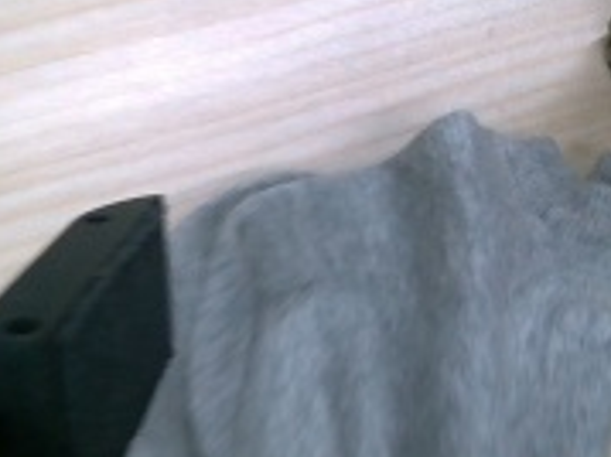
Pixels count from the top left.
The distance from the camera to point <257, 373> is one hundred seventy millimetres.
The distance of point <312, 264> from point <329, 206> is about fourteen millimetres.
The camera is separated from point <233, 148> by one hundred eighty-seven millimetres.
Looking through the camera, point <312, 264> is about one hundred seventy-two millimetres away.
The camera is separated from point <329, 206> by one hundred seventy-five millimetres.
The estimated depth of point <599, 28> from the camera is one hundred ninety-one millimetres.
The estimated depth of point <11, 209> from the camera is one hundred eighty-six millimetres.
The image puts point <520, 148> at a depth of one hundred eighty-three millimetres.
